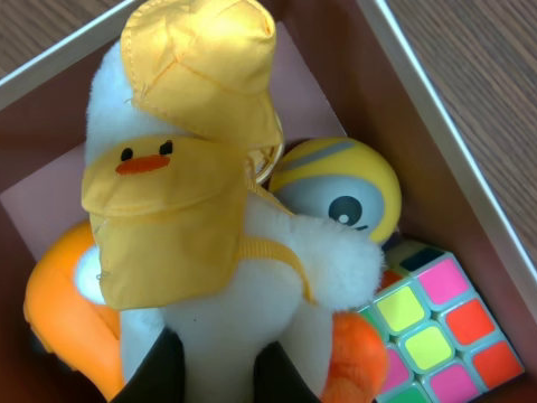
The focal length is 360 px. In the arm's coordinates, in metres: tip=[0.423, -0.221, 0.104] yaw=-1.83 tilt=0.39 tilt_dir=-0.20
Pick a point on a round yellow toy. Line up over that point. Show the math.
Round yellow toy: at (333, 180)
Going straight down, the gripper lands at: (218, 331)
Gap right in the picture ≈ 0.043 m
Gap up in the picture ≈ 0.040 m
Picture right, in the arm's axes = (cos(yaw), sin(yaw)) = (cos(-1.83), sin(-1.83)) = (-0.256, -0.967)
Picture up, in the arm's axes = (-sin(yaw), cos(yaw)) = (0.967, -0.256)
Move = gap right × picture right + gap up × picture up = 0.043 × (-0.256, -0.967) + 0.040 × (0.967, -0.256) = (0.028, -0.052) m
New position = tip + move = (0.423, -0.221) + (0.028, -0.052) = (0.451, -0.273) m
Distance to move = √(0.028² + (-0.052)²) = 0.059 m
Lined up to begin with (within 0.02 m)? 0.059 ≥ 0.02, so no
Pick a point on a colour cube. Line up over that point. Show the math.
Colour cube: at (452, 356)
Going straight down, the gripper lands at: (218, 331)
Gap right in the picture ≈ 0.090 m
Gap up in the picture ≈ -0.028 m
Picture right, in the arm's axes = (cos(yaw), sin(yaw)) = (cos(-1.83), sin(-1.83)) = (-0.256, -0.967)
Picture up, in the arm's axes = (-sin(yaw), cos(yaw)) = (0.967, -0.256)
Move = gap right × picture right + gap up × picture up = 0.090 × (-0.256, -0.967) + (-0.028) × (0.967, -0.256) = (-0.050, -0.080) m
New position = tip + move = (0.423, -0.221) + (-0.050, -0.080) = (0.373, -0.301) m
Distance to move = √((-0.050)² + (-0.080)²) = 0.094 m
Lined up to begin with (within 0.02 m)? 0.094 ≥ 0.02, so no
